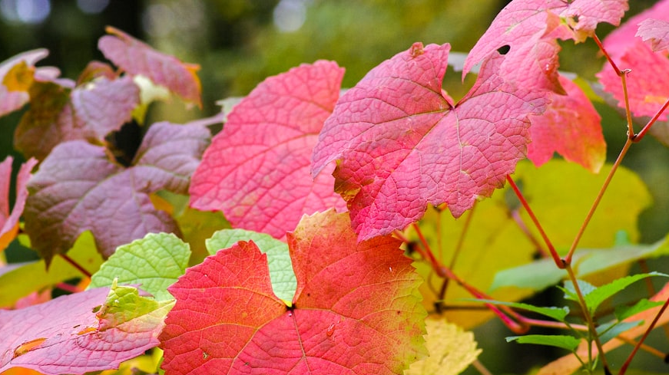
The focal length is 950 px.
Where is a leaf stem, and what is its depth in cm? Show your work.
Pixel: (536, 223)
Edges: (508, 175), (563, 268)
Size in the image = √((563 − 508)² + (268 − 175)²) = 108 px
True size ≈ 4.1 cm
Distance = focal length × true size ÷ size in the image = 950 × 4.1 ÷ 108 = 36.1 cm
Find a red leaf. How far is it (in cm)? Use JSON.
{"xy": [298, 343], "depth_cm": 35.3}
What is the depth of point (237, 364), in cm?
34.9
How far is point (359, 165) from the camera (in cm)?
34.8
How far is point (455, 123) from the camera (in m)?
0.356
